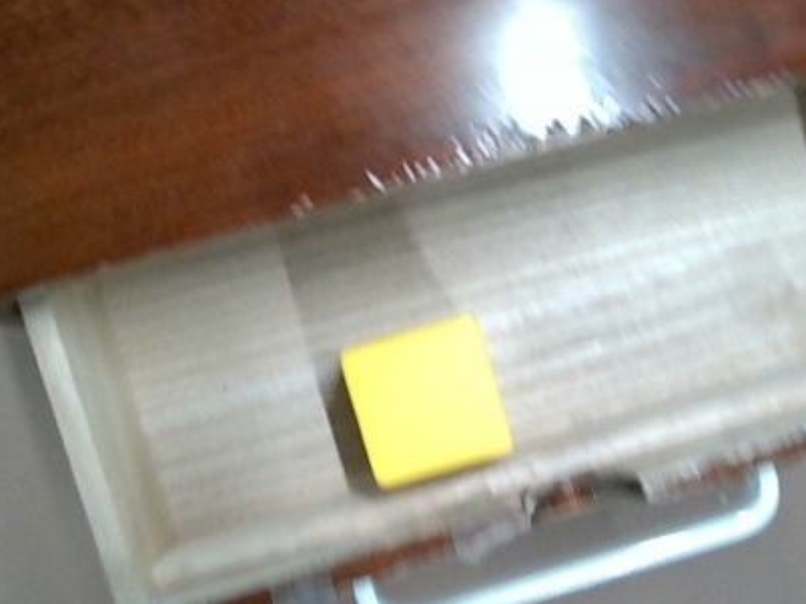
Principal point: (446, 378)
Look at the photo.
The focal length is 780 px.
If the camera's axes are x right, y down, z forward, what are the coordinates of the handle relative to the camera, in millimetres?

(96, 56, 298)

